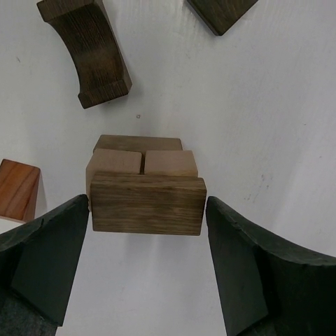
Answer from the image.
- Report the depth value at the wood block tower at (147, 204).
a: 7.6 cm
b: 14.2 cm
- b
- I want to know how far the point at (6, 272) is from the camera.
a: 9.4 cm
b: 6.7 cm
- b
- checking depth order, the point at (258, 115) or the point at (106, 82) nearer the camera?
a: the point at (258, 115)
b: the point at (106, 82)
- b
- How far does the point at (255, 262) lie from the point of view of this shot?
a: 24.8 cm
b: 16.5 cm
c: 10.9 cm
d: 7.3 cm
- d
- Given 9 cm, is the point at (225, 12) nearer the camera than that?
a: Yes
b: No
- b
- Along the viewing direction, how far away is the point at (26, 241)?
a: 8.1 cm
b: 4.4 cm
c: 2.3 cm
- a
